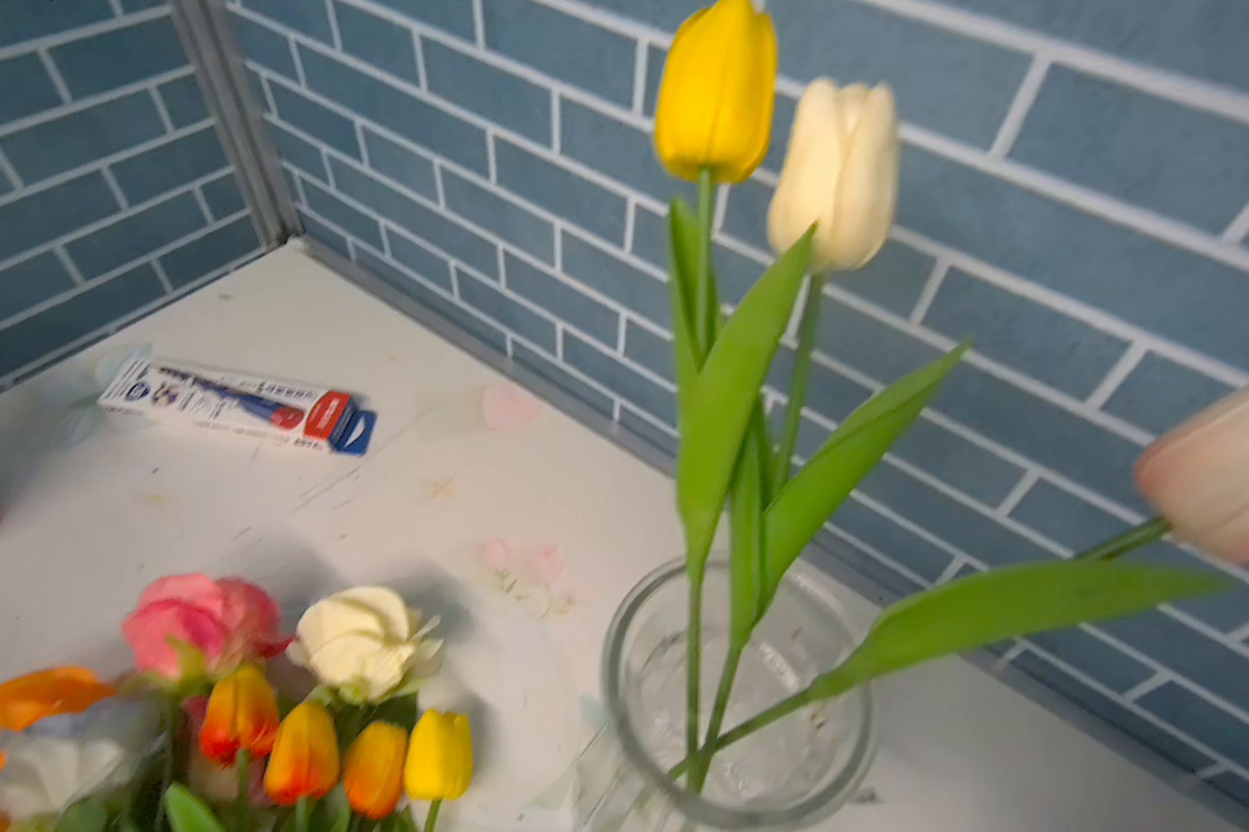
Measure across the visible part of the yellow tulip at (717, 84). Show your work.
Real span ~ 3.0 cm
Opposite edges: (662, 79), (773, 91)
Span in the image = sqrt((773 - 662)**2 + (91 - 79)**2) = 112 px
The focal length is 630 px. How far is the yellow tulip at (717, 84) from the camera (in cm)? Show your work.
Depth = focal length * real span / span in the image = 630 * 3.0 / 112 = 16.9 cm
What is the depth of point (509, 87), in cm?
41.8
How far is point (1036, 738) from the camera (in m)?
0.405
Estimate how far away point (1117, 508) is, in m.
0.339
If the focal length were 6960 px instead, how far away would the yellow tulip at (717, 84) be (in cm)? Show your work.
Depth = focal length * real span / span in the image = 6960 * 3.0 / 112 = 186.4 cm
